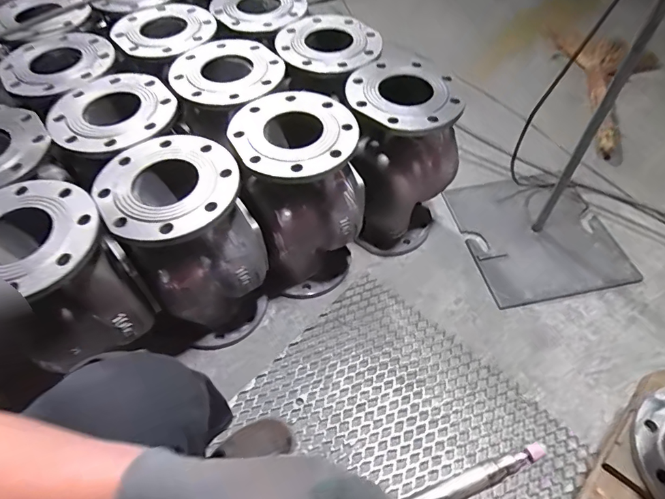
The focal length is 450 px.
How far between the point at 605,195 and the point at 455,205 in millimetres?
378

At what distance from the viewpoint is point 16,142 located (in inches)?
29.49

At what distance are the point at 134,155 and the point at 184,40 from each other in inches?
13.20

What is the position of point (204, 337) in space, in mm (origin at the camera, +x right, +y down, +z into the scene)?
(-254, 176, 905)

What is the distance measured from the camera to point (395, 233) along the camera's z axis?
3.317 ft

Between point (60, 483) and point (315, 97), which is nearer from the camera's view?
point (60, 483)

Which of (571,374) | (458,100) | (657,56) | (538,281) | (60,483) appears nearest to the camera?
(60,483)

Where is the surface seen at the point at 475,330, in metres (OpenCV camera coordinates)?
(0.297, 0.167, 0.942)

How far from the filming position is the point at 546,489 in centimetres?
76.7

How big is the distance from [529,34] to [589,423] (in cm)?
122.2

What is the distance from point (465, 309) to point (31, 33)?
99.8 centimetres

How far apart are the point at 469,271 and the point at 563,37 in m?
1.066

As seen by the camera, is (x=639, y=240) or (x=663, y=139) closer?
(x=639, y=240)

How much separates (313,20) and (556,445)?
0.948m

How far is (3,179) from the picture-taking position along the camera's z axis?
672 mm

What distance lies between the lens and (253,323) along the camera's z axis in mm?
934

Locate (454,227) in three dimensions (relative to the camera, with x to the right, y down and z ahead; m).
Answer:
(0.289, -0.053, 1.081)

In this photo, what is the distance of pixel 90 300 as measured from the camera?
71.4 cm

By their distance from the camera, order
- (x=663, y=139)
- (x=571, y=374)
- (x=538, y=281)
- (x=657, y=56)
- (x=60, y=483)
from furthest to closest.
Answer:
1. (x=657, y=56)
2. (x=663, y=139)
3. (x=538, y=281)
4. (x=571, y=374)
5. (x=60, y=483)

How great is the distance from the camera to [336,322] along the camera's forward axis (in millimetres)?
938

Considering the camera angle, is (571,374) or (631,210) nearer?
(571,374)

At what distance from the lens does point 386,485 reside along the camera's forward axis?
30.08 inches

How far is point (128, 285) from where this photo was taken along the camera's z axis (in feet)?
2.410
